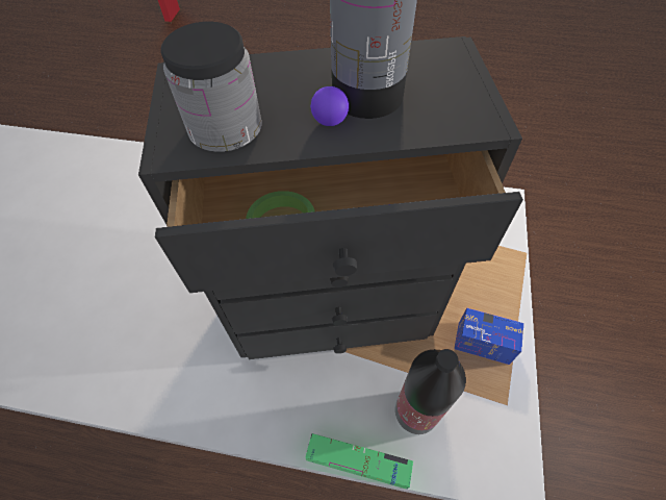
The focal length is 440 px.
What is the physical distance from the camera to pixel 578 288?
1.88 m

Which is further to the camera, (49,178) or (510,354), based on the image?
(49,178)

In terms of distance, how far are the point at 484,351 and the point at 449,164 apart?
45.3 cm

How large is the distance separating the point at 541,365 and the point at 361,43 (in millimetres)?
1620

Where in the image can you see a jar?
(212,84)

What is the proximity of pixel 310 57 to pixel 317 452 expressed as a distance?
67.1cm

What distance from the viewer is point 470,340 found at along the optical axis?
2.935 feet

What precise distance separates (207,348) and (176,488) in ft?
2.72

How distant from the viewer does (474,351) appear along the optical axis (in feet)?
3.06

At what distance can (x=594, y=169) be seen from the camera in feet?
7.39

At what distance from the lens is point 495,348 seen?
0.89 m

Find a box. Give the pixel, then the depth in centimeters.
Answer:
(489, 336), 88.7 centimeters

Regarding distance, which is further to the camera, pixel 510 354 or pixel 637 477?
pixel 637 477

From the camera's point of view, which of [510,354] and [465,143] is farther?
[510,354]

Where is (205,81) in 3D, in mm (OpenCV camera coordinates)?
(-120, -159, 412)

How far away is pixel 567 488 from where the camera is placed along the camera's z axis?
146.7 centimetres

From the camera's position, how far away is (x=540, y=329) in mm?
1777

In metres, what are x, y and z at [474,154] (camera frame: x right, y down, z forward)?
(0.181, -0.122, 0.560)

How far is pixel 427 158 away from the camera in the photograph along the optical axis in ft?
2.19

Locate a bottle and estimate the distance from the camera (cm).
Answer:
(430, 390), 65.9 cm
